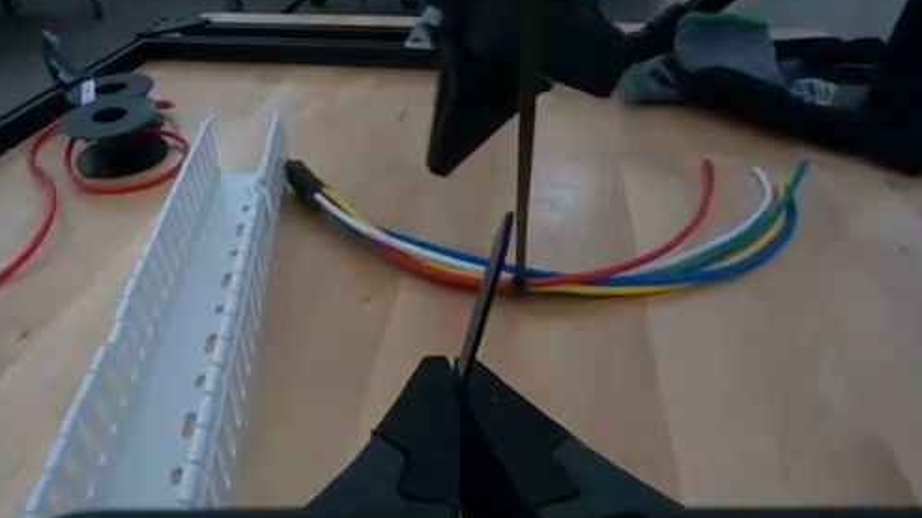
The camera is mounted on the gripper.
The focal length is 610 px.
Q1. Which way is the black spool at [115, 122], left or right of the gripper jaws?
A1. left

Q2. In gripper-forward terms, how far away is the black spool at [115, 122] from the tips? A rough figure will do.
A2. 34 centimetres

